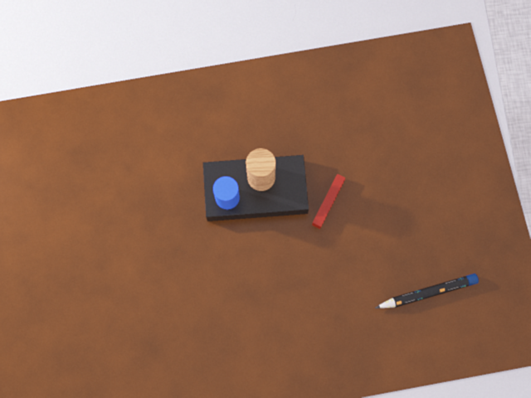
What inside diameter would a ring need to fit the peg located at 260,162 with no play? roughly 3 centimeters
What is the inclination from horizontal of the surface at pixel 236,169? roughly 0 deg
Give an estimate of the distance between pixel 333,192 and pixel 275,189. roughly 7 centimeters
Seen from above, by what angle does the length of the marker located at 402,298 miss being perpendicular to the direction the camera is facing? roughly 16 deg
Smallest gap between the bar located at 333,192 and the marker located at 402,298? roughly 11 centimeters
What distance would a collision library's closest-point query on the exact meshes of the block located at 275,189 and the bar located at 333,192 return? roughly 1 centimeter
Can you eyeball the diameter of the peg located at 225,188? roughly 3 centimeters
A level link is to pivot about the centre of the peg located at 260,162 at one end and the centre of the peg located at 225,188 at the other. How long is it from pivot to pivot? roughly 5 centimeters
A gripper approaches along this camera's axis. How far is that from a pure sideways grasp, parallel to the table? roughly 75 deg
